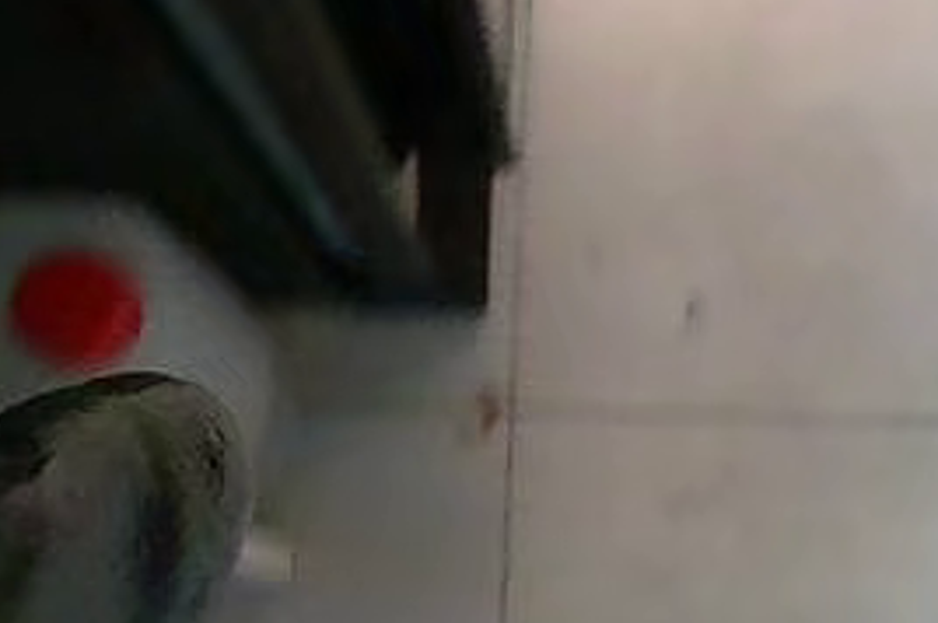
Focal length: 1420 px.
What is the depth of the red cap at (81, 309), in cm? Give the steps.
True size ≈ 4.3 cm
Edges: (12, 309), (145, 309)
Apparent size = 145 − 12 = 133 px
Distance = focal length × true size ÷ apparent size = 1420 × 4.3 ÷ 133 = 45.9 cm
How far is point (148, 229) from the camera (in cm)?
49.2
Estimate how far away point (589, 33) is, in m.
0.733
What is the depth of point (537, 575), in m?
0.671
